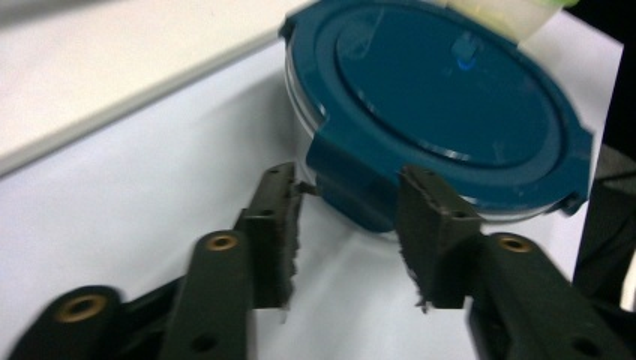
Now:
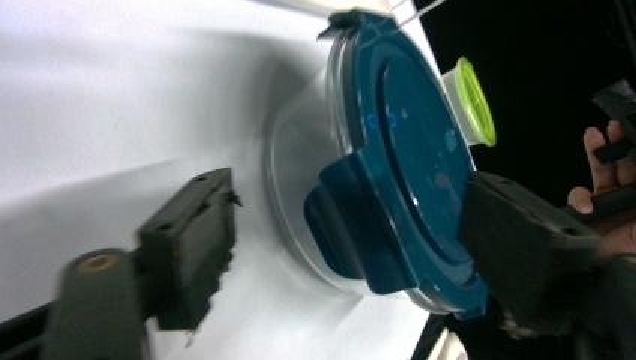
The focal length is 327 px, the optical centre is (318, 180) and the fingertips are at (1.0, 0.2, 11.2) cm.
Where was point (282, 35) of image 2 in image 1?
[275, 66]
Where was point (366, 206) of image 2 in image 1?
[348, 169]
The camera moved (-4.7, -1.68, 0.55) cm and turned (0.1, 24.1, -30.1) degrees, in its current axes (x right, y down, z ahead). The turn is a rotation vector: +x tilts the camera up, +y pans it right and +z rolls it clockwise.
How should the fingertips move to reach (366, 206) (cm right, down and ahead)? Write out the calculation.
Match in image 1: (348, 169)
Lens distortion: small
Without the rotation = (348, 169) rotated by (-0.1, -24.1, 30.1) degrees = (215, 149)
Shift in x = 215 - 366 = -151 px
Pixels from centre = 215 - 318 = -103 px
Depth = (focal length · move right - pixels from centre · move ahead) / shift = (327 · (-4.7) - (-103) · 0.55) / (-151) = (-1536.9 - (-56.65)) / (-151) = -1480.25 / (-151) = 9.8 cm
Right of the camera = (x - centre x) · depth / focal length = (366 - 318) · 9.8 / 327 = 1.4 cm
Down from the camera = (y - centre y) · depth / focal length = (206 - 180) · 9.8 / 327 = 0.8 cm
Offset = (right, down, depth) - fingertips = (1.4, 0.8, 9.8) - (1.0, 0.2, 11.2) = (0.4, 0.6, -1.4) cm
Between the fingers? yes
